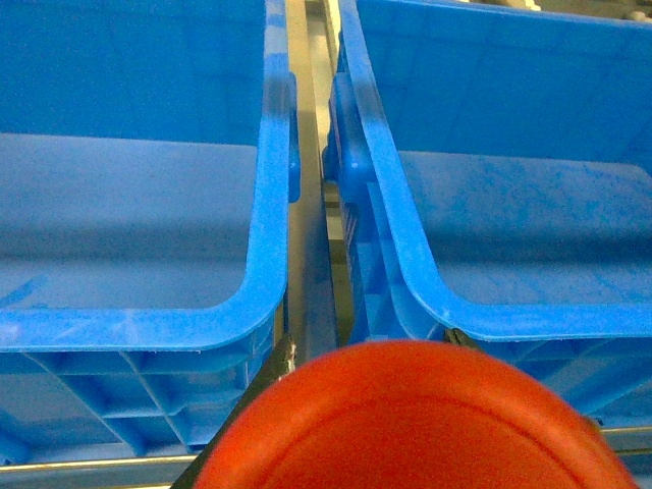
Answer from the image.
the surface at x=443, y=169 distance from viewpoint = 46.0 cm
the red button @ x=413, y=418 / the blue box @ x=408, y=275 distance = 9.6 cm
the surface at x=175, y=79 distance from the surface at x=505, y=315 = 35.2 cm
true distance the surface at x=616, y=117 to the surface at x=386, y=366 = 52.3 cm
the surface at x=196, y=183 to the surface at x=443, y=169 straight line = 26.4 cm
estimated depth of the red button @ x=413, y=418 = 6.1 cm
nearer to lens (the surface at x=175, y=79 / the blue box @ x=408, y=275) = the blue box @ x=408, y=275
the surface at x=196, y=183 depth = 39.7 cm
